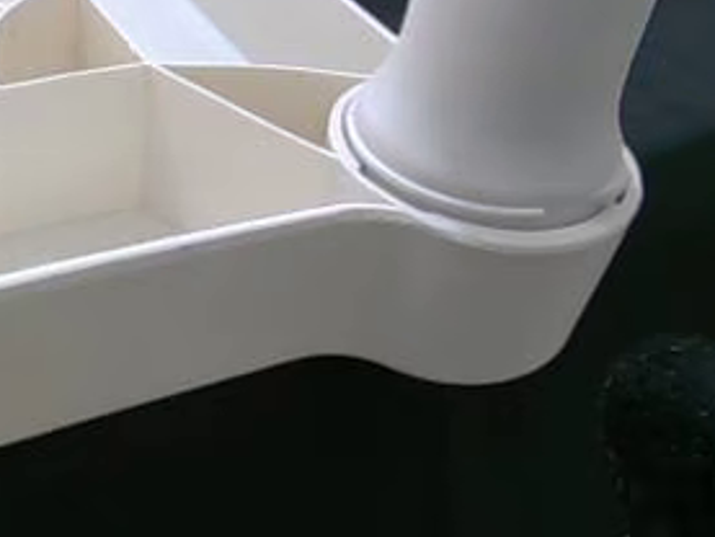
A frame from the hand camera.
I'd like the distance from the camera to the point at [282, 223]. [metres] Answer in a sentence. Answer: The camera sees the point at [282, 223] at a depth of 0.171 metres.
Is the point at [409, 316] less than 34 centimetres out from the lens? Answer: Yes
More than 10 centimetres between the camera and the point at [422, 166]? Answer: Yes
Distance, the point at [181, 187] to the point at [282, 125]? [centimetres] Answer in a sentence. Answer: In the real scene, the point at [181, 187] and the point at [282, 125] are separated by 2.5 centimetres, point to point.
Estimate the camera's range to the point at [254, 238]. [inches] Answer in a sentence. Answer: Looking through the camera, the point at [254, 238] is about 6.6 inches away.
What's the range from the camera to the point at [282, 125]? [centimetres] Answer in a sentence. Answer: Seen from the camera, the point at [282, 125] lies at a depth of 21.5 centimetres.
